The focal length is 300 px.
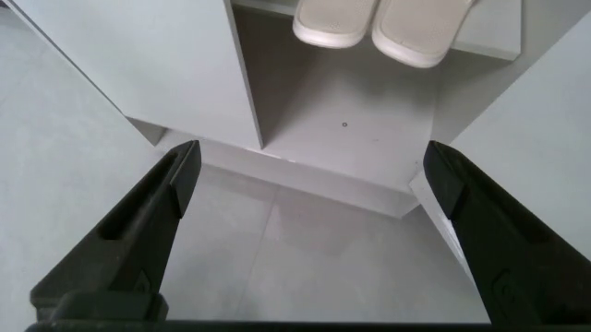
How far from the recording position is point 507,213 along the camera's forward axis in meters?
0.086

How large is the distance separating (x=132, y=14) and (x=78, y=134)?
20.93 inches

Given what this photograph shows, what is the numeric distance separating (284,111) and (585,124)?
385 mm

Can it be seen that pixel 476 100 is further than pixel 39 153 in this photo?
No

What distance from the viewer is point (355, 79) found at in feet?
1.738

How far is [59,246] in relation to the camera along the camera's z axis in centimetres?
59.5

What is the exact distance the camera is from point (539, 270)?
0.227 feet

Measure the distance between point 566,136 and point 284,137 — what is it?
356 mm

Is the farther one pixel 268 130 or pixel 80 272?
pixel 268 130

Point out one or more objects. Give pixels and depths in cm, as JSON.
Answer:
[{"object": "bottom compartment floor", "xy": [342, 101], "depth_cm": 51.8}]

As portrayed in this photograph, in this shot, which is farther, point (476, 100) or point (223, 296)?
point (223, 296)

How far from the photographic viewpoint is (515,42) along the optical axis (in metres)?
0.280

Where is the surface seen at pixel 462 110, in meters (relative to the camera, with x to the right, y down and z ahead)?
(0.213, -0.069, 0.382)

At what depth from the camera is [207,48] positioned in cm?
30.3

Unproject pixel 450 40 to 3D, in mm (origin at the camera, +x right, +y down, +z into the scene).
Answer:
(142, -114, 275)

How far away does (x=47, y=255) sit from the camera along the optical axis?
58.9 cm

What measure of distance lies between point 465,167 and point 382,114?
420 mm

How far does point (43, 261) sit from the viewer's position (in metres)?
0.585
